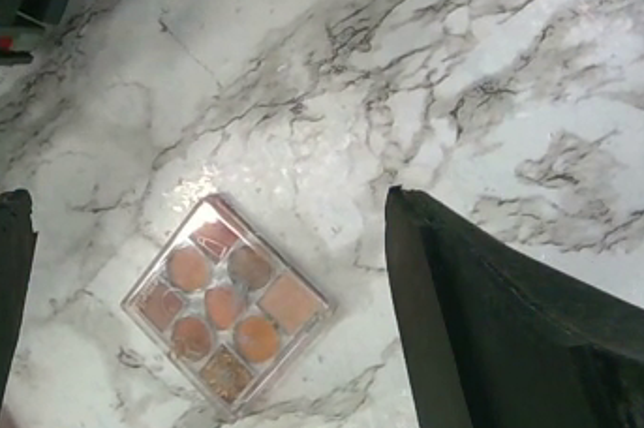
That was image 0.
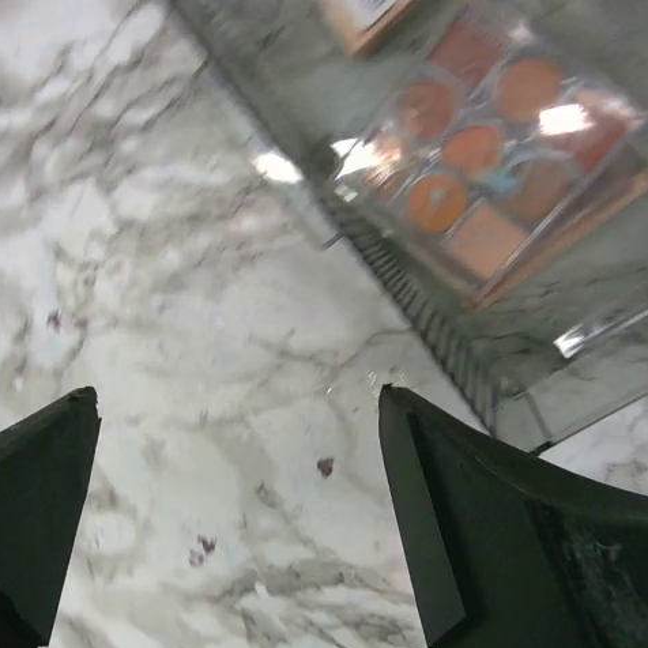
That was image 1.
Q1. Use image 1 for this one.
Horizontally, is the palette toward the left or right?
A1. right

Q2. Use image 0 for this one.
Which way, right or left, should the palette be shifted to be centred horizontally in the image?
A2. right

